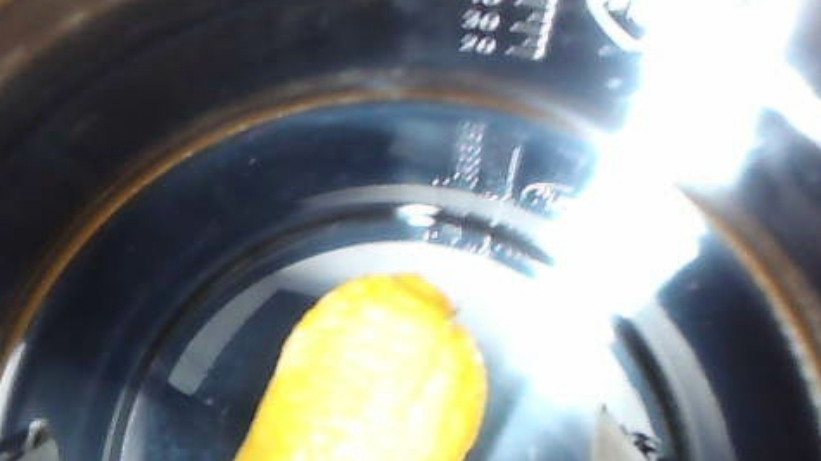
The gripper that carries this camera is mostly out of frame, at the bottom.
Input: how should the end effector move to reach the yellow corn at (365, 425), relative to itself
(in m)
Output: right: 0.006 m, up: 0.001 m and forward: 0.004 m
